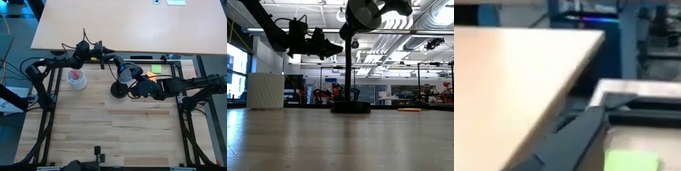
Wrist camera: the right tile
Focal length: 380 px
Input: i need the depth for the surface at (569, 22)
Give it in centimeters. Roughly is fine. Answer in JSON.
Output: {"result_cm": 228}
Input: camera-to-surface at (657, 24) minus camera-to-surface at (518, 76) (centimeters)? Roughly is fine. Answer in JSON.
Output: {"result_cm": 218}
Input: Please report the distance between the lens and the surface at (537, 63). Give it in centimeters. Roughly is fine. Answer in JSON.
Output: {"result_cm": 94}
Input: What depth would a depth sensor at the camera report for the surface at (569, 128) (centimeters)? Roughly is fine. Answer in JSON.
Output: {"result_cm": 9}
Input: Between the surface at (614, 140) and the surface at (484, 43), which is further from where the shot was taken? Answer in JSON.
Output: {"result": "surface at (484, 43)"}
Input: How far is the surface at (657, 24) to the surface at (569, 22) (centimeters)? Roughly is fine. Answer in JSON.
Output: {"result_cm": 108}
